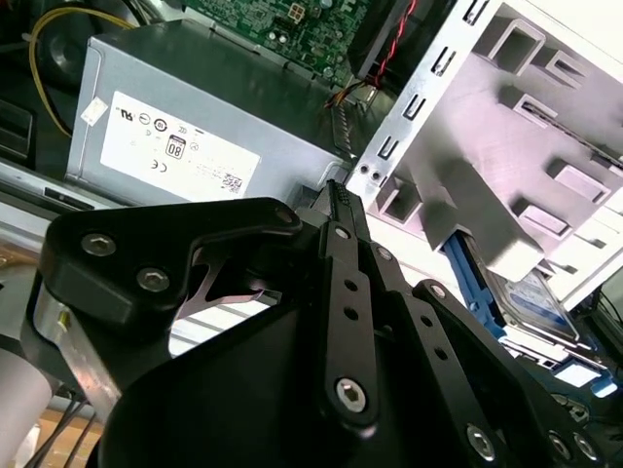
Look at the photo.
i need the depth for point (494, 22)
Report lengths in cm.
28.5 cm

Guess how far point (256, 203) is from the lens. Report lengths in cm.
11.7 cm

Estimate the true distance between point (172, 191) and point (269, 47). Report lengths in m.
0.158 m

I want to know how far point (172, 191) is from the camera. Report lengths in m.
0.216 m

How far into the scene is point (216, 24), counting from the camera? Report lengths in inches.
12.0 in

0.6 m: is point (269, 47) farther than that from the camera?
No

